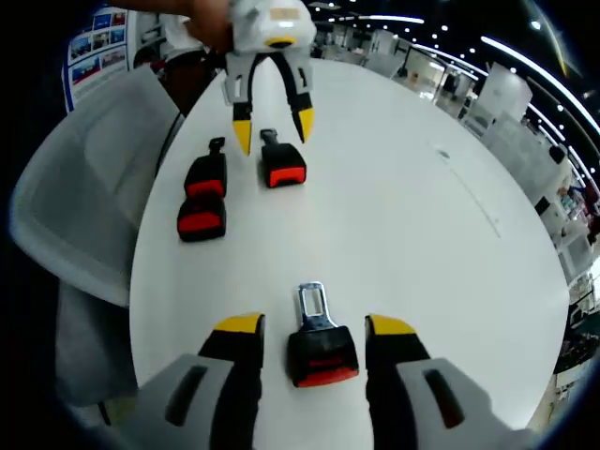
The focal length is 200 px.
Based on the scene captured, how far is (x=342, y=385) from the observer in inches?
5.00

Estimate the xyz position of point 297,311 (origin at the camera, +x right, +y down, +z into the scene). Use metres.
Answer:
(-0.008, 0.071, 0.163)

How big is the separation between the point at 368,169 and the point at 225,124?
0.962 feet

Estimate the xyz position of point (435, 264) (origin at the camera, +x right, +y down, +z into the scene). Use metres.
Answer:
(0.157, 0.043, 0.204)

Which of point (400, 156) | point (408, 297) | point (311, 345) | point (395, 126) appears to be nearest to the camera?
point (311, 345)

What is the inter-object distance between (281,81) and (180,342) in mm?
794

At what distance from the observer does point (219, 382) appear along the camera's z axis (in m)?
0.047

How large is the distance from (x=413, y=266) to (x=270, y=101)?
48.6 cm

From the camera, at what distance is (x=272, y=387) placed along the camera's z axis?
0.122 metres

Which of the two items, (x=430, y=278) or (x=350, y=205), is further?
(x=350, y=205)

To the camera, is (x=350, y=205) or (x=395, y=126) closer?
(x=350, y=205)

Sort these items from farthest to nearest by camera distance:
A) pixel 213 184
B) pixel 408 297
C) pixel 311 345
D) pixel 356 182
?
1. pixel 356 182
2. pixel 213 184
3. pixel 408 297
4. pixel 311 345

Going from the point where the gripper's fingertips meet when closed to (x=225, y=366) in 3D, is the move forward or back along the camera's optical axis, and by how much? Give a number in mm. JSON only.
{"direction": "back", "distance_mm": 70}

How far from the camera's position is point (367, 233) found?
0.218 meters

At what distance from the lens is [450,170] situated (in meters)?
0.349

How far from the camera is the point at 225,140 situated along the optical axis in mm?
303

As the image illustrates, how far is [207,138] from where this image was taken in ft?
1.001

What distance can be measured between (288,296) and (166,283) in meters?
0.125

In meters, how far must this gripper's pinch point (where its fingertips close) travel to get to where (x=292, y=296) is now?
0.048

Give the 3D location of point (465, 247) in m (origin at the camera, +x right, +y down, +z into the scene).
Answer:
(0.237, 0.026, 0.227)

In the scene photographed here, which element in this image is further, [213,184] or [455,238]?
[455,238]

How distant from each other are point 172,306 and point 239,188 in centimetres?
16.0

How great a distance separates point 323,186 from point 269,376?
22.4 cm

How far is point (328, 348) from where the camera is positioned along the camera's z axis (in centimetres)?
12.3

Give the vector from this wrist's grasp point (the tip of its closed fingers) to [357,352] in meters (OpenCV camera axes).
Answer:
(0.040, 0.045, 0.020)

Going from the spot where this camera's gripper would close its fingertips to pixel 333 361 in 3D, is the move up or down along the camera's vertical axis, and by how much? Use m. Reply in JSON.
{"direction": "down", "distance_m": 0.031}

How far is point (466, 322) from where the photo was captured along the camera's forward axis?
16.2 cm
